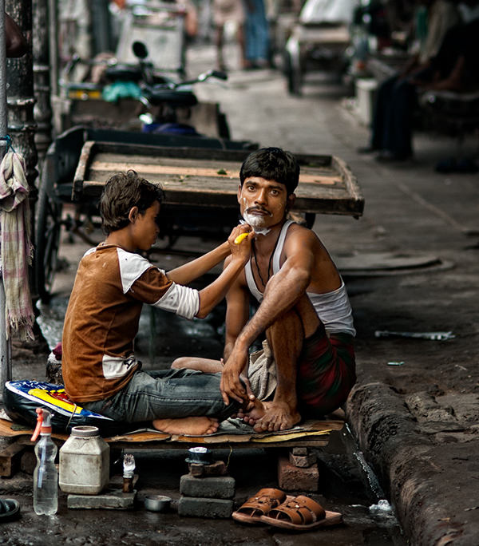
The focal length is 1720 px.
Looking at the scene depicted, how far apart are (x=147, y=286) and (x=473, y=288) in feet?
21.5

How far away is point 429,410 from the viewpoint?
8.48 metres

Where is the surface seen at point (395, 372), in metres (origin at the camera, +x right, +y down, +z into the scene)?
(0.88, 0.56, 9.66)

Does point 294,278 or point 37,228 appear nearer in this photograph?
point 294,278

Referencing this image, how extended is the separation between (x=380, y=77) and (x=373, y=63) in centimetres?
116

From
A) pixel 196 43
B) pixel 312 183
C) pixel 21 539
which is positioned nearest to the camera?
pixel 21 539

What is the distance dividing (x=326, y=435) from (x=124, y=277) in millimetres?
1100

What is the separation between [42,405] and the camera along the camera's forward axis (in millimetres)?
7117

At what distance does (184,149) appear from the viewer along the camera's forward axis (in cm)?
1141

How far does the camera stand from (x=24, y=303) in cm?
816

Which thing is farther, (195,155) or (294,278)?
(195,155)

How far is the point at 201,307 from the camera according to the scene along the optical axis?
717 centimetres

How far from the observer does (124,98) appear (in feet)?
59.7

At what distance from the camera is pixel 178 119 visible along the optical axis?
1495 centimetres

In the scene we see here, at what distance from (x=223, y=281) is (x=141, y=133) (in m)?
5.23

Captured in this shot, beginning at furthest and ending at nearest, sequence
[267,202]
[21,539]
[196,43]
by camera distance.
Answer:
[196,43] > [267,202] > [21,539]

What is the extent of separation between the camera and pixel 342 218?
64.0 ft

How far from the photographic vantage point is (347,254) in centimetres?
1574

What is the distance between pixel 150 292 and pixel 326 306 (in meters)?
1.13

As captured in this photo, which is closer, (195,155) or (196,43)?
(195,155)

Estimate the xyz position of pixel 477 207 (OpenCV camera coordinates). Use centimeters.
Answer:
(269, -75, 1947)

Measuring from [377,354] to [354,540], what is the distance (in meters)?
3.89

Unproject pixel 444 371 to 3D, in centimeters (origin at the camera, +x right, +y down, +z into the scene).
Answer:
(114, 55, 959)
